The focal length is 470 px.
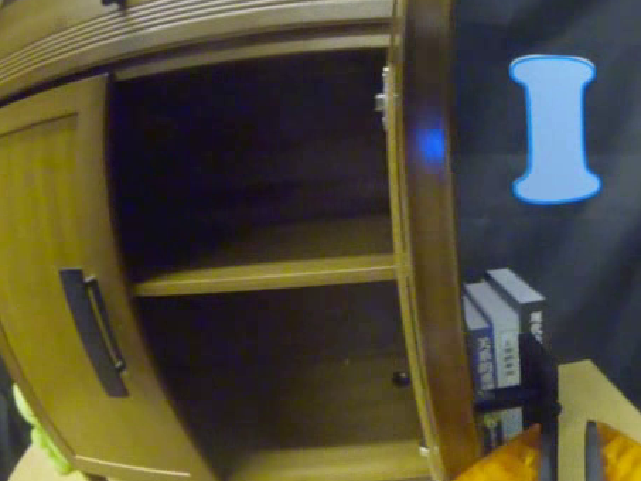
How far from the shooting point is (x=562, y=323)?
0.743 m

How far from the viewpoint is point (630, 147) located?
664 millimetres

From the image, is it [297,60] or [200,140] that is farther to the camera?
[200,140]

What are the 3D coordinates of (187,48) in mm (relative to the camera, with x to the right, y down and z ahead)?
(-136, -176, 362)

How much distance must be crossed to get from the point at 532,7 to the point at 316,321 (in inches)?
28.87

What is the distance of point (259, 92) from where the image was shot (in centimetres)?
71.0

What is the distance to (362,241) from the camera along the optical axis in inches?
20.96

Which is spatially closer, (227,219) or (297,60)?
(297,60)

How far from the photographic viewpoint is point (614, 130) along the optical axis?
0.679 meters

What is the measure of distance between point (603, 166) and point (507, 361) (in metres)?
0.452

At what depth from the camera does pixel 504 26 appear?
679 millimetres

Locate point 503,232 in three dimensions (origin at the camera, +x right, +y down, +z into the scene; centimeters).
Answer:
(31.4, -1.5, 74.5)

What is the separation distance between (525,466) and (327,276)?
319 millimetres

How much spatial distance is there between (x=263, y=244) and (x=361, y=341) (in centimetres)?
31.8

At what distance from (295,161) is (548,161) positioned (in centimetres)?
42.9

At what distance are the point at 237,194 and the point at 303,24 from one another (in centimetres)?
43.9

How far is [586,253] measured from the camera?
0.707 m

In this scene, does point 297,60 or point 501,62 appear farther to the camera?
point 501,62

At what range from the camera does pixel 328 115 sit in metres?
0.705

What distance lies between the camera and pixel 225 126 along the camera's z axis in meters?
0.732

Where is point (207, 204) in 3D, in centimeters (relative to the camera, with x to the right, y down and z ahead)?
(-19.7, -6.4, 76.3)
